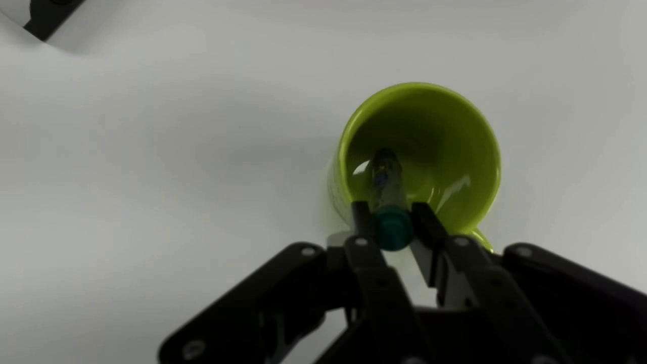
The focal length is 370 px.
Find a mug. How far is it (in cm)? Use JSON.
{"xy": [416, 119], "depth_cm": 23.8}
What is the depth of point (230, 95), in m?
0.286
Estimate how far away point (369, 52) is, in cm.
29.5
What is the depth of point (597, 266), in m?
0.286
